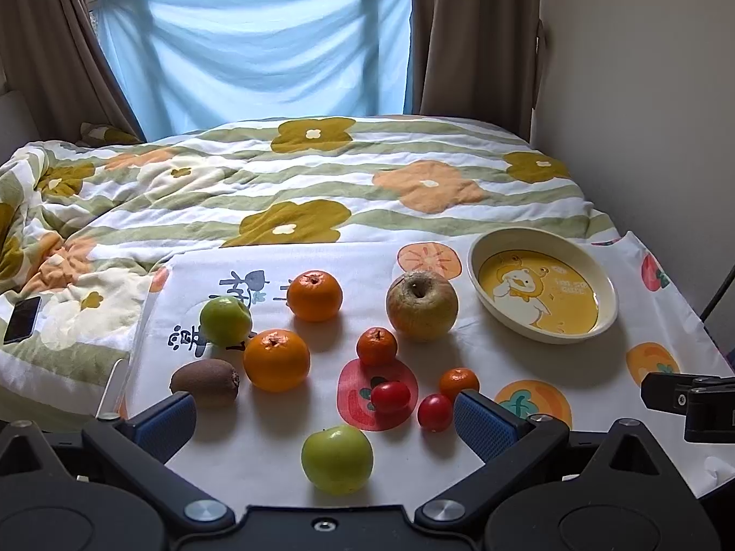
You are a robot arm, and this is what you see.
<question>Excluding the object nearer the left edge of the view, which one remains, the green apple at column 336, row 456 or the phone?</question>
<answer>the green apple</answer>
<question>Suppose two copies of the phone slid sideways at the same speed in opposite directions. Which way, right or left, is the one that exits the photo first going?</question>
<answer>left</answer>
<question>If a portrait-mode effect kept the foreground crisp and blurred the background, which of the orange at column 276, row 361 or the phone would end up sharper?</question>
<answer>the orange</answer>
